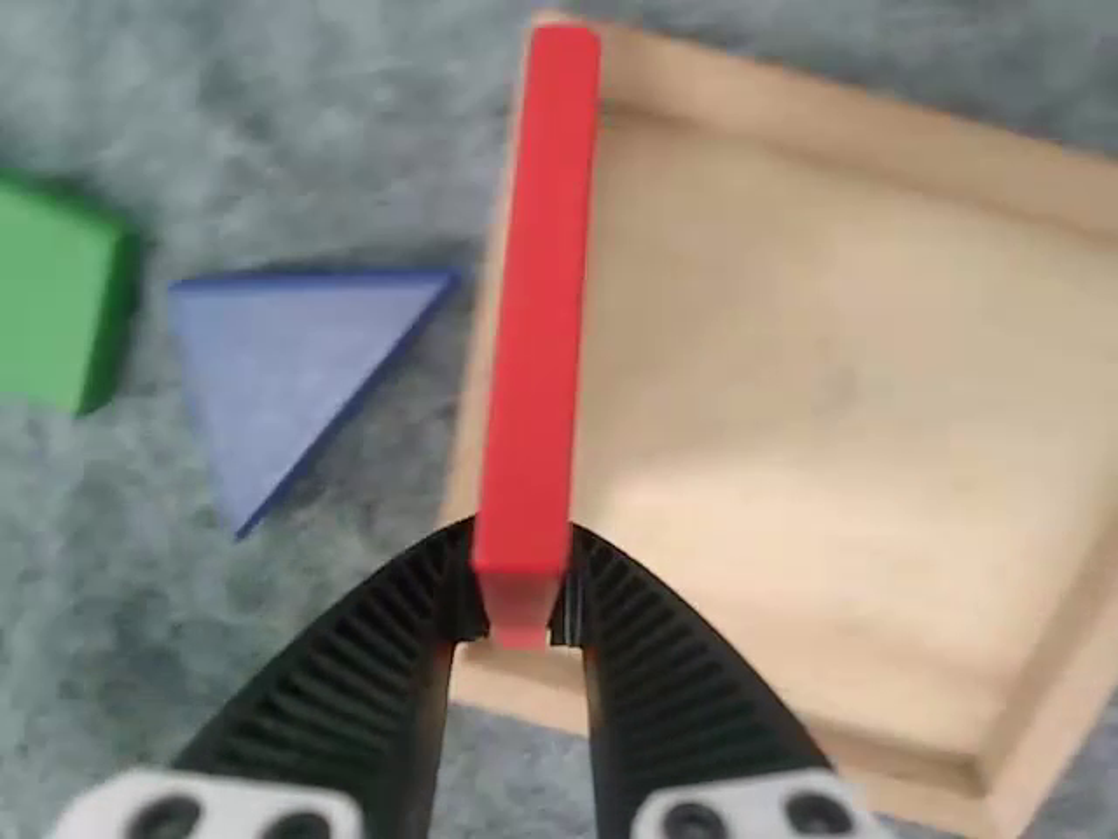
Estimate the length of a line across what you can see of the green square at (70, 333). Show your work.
Real size ≈ 3.9 cm
Edge pixels: (70, 191), (70, 411)
Size in the image = 411 − 191 = 220 px
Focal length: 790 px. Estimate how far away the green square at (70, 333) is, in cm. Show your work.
Depth = focal length × real size ÷ size in the image = 790 × 3.9 ÷ 220 = 14.0 cm
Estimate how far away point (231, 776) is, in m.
0.077
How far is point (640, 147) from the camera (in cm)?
12.5
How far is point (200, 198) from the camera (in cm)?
13.7
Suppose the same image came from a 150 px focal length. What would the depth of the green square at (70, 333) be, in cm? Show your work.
Depth = focal length × real size ÷ size in the image = 150 × 3.9 ÷ 220 = 2.7 cm
